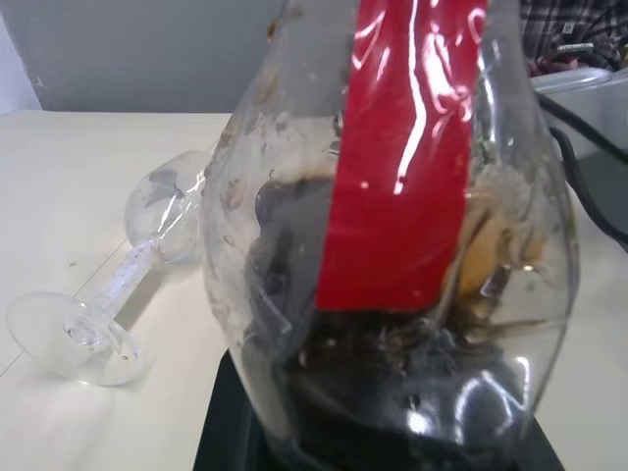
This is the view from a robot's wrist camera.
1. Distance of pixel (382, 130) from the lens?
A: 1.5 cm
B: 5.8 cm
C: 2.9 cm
B
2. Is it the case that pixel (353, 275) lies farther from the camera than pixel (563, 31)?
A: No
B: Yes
A
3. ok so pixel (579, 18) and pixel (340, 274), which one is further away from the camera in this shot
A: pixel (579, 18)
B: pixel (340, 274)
A
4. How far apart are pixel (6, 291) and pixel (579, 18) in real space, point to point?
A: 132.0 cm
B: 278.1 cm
A
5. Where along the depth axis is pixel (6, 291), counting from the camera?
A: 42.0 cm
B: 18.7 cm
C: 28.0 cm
C
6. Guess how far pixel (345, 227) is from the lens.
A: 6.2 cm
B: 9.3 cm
A
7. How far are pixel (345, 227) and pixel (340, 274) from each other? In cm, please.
0.8 cm
